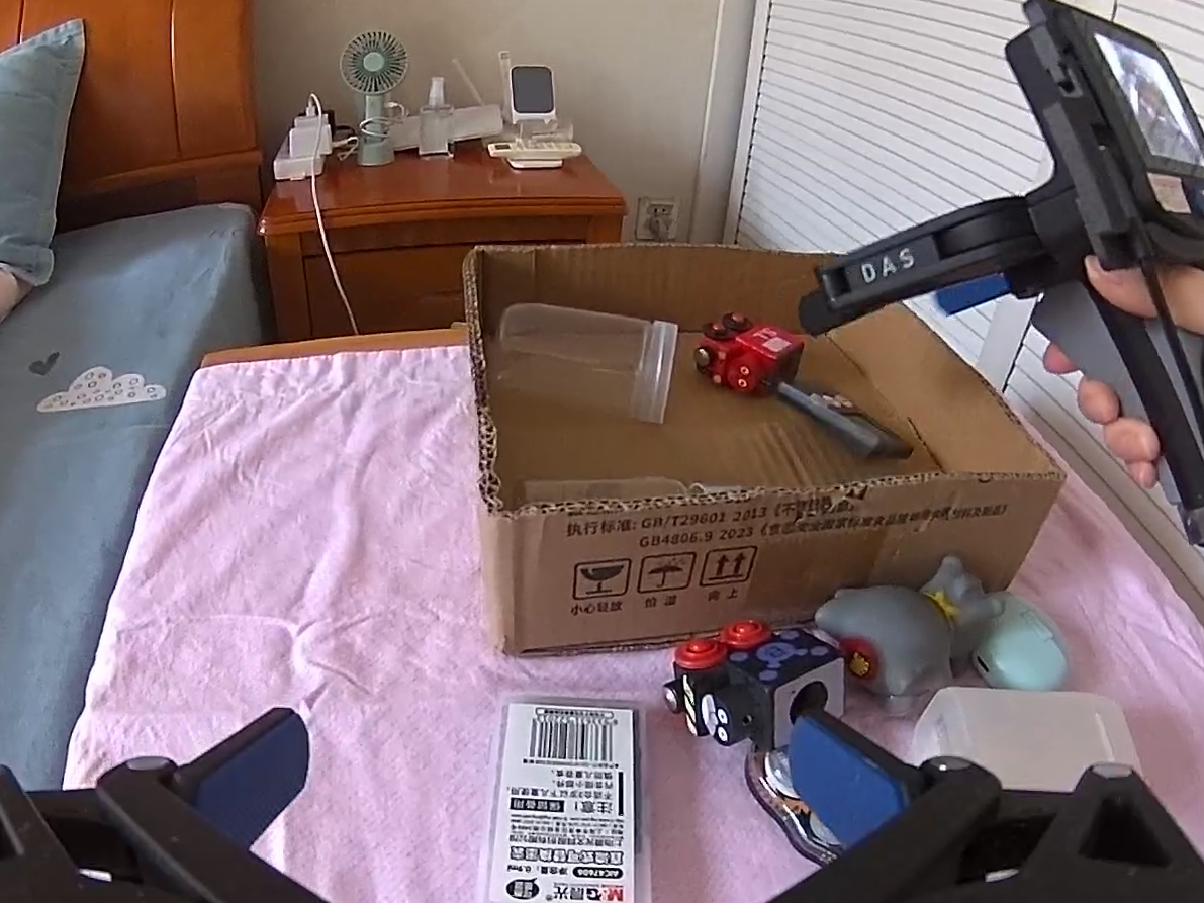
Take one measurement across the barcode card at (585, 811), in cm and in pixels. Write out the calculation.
Physical span ≈ 4.9 cm
Edges: (493, 808), (641, 813)
Apparent span = sqrt((641 - 493)^2 + (813 - 808)^2) = 148 px
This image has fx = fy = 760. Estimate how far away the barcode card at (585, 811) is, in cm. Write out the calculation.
Depth = focal length * physical span / apparent span = 760 * 4.9 / 148 = 25.2 cm
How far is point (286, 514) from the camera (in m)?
0.355
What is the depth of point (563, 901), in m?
0.215
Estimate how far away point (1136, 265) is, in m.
0.149
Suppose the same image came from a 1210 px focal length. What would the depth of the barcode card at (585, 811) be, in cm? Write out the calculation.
Depth = focal length * physical span / apparent span = 1210 * 4.9 / 148 = 40.1 cm
